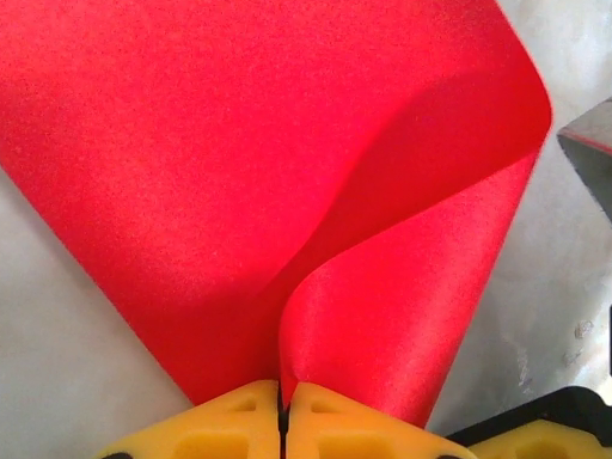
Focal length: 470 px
Pixel (x=548, y=56) or pixel (x=95, y=188): which one is nearer the camera?
Answer:
Pixel (x=95, y=188).
The sheet at (x=264, y=147) is how far from the camera? Say it as you would aloud.
Answer:
Three inches.
Pixel (x=228, y=341) nearer to the lens than pixel (x=461, y=78)? Return a boolean.
Answer:
True
Find the depth of pixel (x=188, y=181). Say it as you would aloud.
Answer:
Three inches.
Is the separation between pixel (x=556, y=103) and the camera under 9.9 inches? Return a boolean.
Answer:
True
How much distance separates the camera from pixel (x=176, y=334)? Say it as you would aloud.
Answer:
Three inches.
Pixel (x=461, y=78) is how far from the sheet at (x=264, y=147)? Say it as you would aloud.
Answer:
Two inches.
